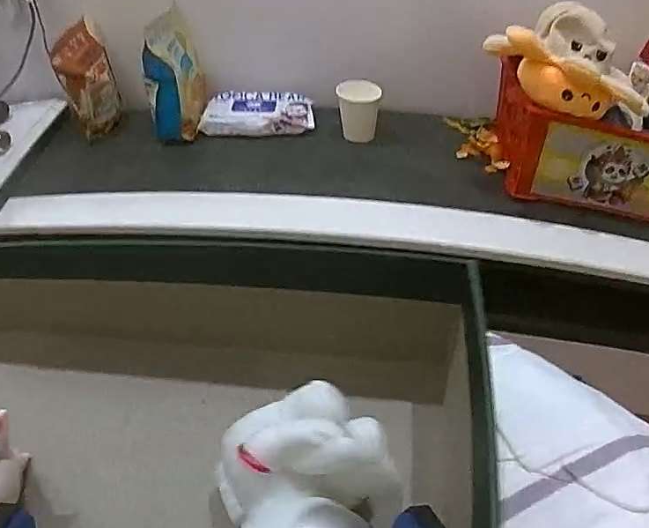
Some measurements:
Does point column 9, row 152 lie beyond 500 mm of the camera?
yes
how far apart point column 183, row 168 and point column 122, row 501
75.1 cm
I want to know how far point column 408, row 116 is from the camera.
98.5 cm
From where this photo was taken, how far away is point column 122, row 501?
16.8 cm
